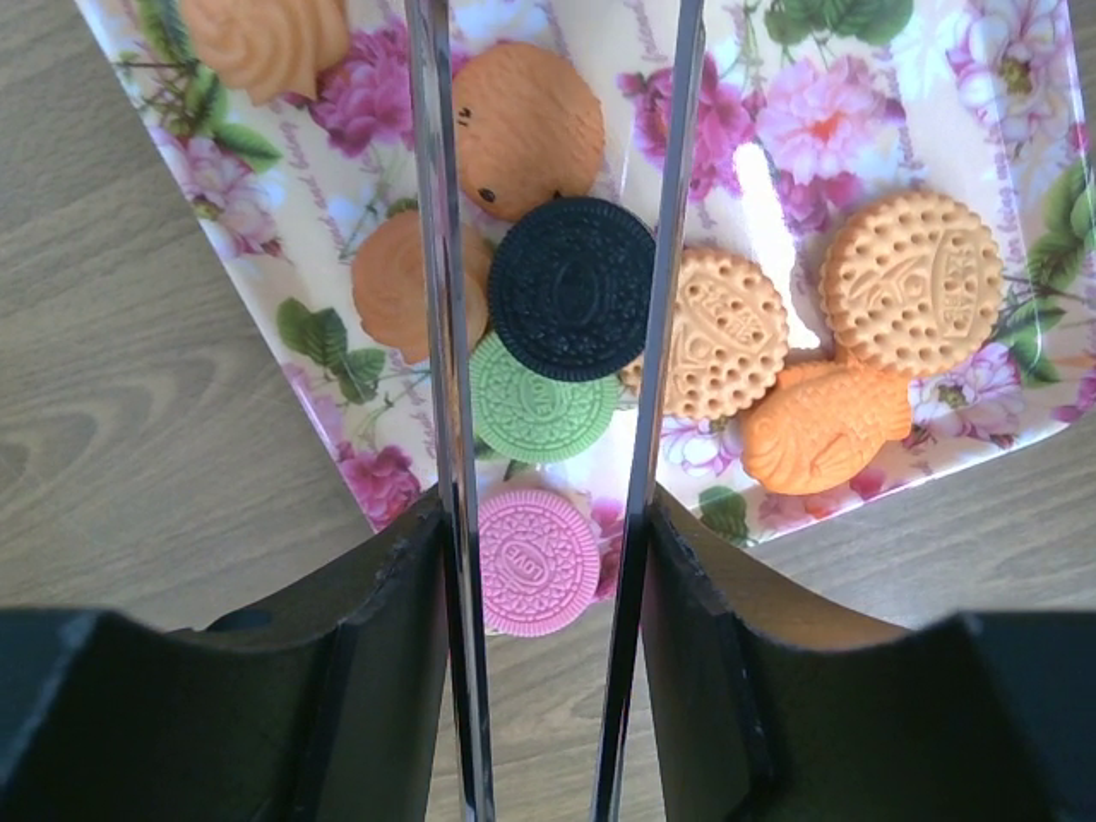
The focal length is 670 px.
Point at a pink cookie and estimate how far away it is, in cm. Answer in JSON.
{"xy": [538, 547], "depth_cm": 20.2}
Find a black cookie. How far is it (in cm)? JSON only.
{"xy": [569, 283], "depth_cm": 16.7}
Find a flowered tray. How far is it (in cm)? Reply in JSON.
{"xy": [869, 98], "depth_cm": 17.3}
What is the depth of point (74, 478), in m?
0.214
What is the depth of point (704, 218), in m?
0.182
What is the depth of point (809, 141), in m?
0.176
